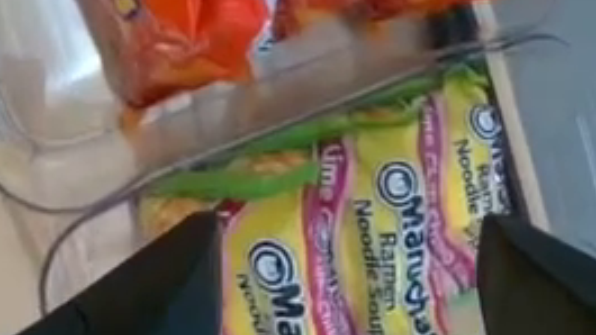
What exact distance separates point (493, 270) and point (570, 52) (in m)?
1.485

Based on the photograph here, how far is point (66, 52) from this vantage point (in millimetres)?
346

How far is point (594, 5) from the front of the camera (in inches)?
58.25

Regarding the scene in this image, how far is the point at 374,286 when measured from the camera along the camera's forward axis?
0.339m

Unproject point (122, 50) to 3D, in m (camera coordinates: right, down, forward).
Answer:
(-0.077, -0.052, 0.315)

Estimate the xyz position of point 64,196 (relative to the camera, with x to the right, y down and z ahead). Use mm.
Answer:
(-115, 14, 354)

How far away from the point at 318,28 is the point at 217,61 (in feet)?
0.384

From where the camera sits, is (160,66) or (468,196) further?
(468,196)

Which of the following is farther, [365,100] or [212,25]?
[365,100]

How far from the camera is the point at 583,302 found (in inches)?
3.00

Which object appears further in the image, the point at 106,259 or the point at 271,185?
the point at 106,259

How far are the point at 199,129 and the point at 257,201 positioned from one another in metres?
0.087

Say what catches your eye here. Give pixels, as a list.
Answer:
- green packets (333, 277)

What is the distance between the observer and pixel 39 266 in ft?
1.164

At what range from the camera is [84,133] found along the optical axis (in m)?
0.354

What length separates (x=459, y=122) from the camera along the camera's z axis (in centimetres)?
37.8

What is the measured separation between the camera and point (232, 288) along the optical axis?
12.14 inches

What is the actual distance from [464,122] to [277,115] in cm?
9.9
